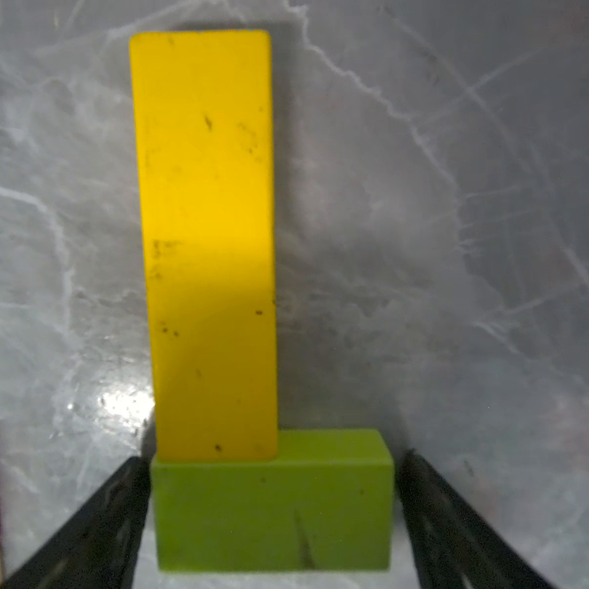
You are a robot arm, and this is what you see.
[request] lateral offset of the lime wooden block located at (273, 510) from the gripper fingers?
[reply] 0.3 cm right
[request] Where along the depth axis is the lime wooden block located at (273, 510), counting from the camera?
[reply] Approximately 8.3 cm
